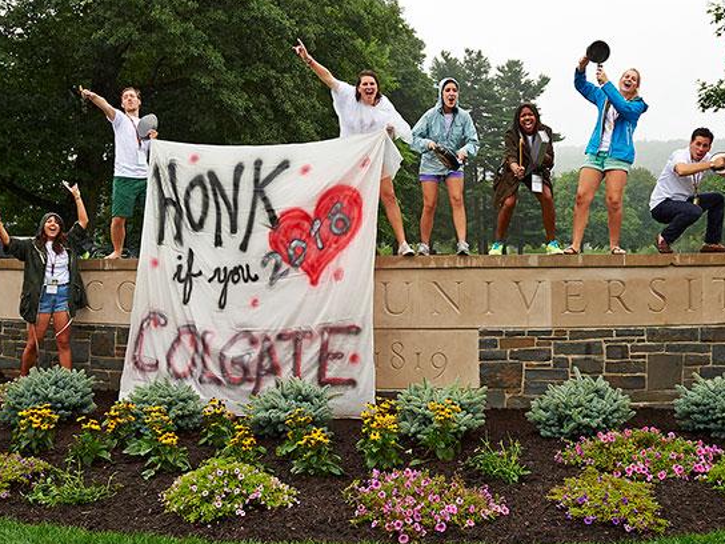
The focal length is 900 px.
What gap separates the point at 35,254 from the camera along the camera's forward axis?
355 inches

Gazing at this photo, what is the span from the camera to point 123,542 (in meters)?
5.05

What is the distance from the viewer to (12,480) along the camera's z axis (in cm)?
619

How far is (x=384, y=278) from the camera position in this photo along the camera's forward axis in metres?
8.18

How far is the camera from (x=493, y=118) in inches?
2377

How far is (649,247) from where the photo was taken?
10.4 m

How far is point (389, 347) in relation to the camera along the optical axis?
27.0ft

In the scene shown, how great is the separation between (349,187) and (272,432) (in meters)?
2.25

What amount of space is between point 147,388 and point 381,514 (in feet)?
9.82

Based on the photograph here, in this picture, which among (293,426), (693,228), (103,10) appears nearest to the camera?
(293,426)

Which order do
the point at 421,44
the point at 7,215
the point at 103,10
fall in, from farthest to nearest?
the point at 421,44 > the point at 7,215 > the point at 103,10

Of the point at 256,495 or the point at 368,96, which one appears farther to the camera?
the point at 368,96

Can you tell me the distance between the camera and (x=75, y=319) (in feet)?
30.5

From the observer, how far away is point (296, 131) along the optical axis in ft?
75.6

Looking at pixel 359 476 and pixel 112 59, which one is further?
pixel 112 59

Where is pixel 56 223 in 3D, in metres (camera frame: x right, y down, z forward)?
(-3.02, -0.49, 8.94)

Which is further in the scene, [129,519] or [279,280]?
[279,280]

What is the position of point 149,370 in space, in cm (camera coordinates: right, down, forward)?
(-192, 88, 823)

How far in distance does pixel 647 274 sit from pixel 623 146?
117cm

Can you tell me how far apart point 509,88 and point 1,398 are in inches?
2420

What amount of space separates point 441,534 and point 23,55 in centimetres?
2319

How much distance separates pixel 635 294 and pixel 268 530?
420 cm

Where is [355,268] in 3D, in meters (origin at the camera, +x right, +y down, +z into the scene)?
(-0.06, -0.03, 7.88)
